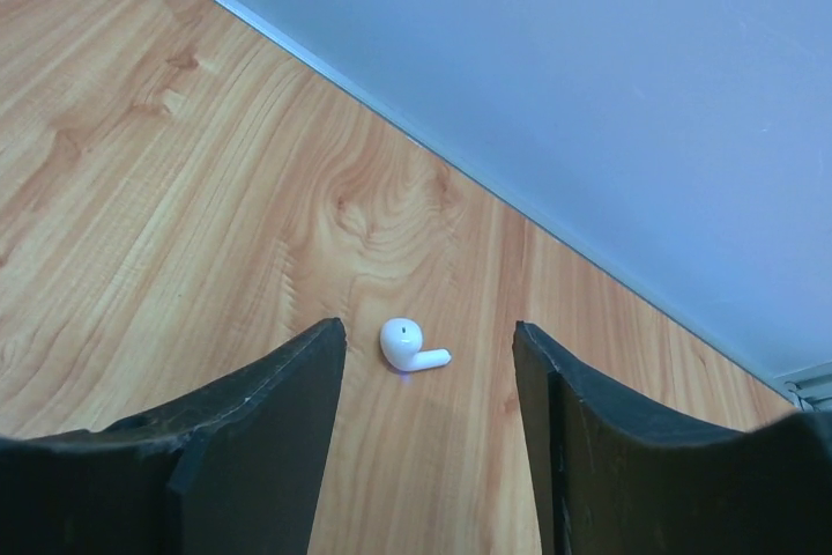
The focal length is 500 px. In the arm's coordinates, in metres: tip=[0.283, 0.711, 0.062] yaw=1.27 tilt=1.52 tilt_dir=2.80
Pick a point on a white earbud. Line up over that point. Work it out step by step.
White earbud: at (401, 335)
Spot straight below the gripper: (365, 374)
Gap right in the picture ≈ 0.007 m
Gap up in the picture ≈ 0.013 m
Picture right, in the arm's axes = (cos(yaw), sin(yaw)) = (cos(1.27), sin(1.27)) = (0.296, 0.955)
Picture up, in the arm's axes = (-sin(yaw), cos(yaw)) = (-0.955, 0.296)
Move = gap right · picture right + gap up · picture up = 0.007 · (0.296, 0.955) + 0.013 · (-0.955, 0.296) = (-0.010, 0.011) m
New position = tip + move = (0.283, 0.711) + (-0.010, 0.011) = (0.273, 0.722) m
Length of the move = √((-0.010)² + 0.011²) = 0.015 m
Lined up before moving (within 0.02 m)? 0.015 < 0.02, so yes
